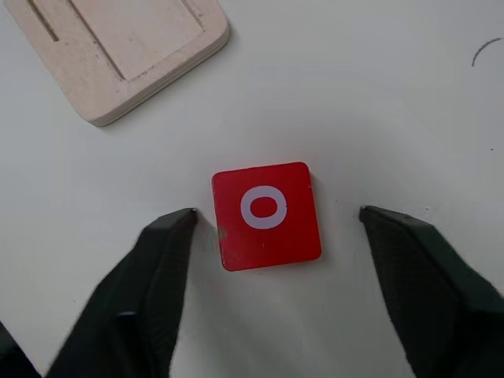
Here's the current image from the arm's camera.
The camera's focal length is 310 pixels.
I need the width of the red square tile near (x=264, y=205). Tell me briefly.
33 millimetres
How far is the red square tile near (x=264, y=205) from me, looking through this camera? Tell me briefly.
Roughly 104 millimetres from the viewpoint.
